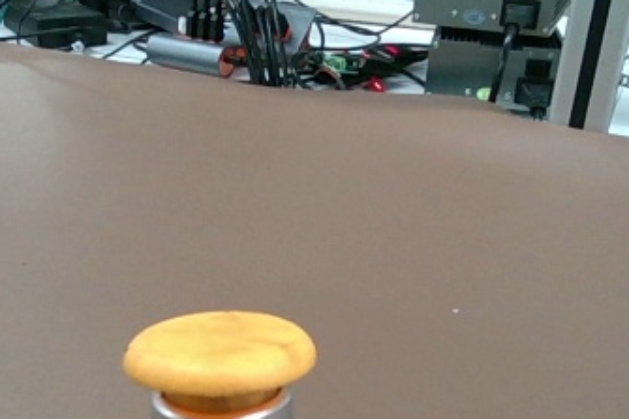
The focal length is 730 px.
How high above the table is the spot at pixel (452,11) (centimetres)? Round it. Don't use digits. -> seven centimetres
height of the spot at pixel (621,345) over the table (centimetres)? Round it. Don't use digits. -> zero centimetres
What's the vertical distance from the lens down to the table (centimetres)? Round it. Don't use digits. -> seventeen centimetres
